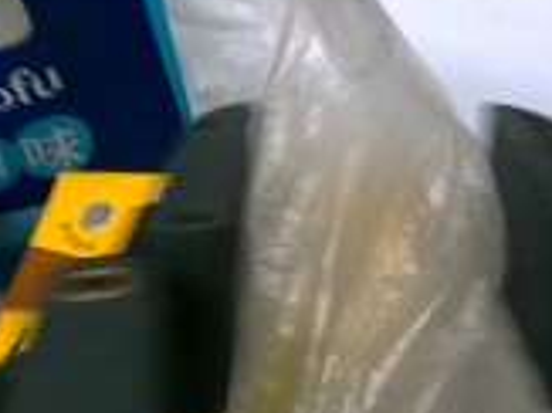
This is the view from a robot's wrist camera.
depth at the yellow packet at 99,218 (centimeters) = 12.0
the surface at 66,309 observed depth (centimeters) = 6.7
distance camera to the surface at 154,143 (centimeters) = 14.6
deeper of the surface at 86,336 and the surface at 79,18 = surface at 79,18
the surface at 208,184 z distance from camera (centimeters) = 8.4
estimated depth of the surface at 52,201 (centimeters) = 12.9
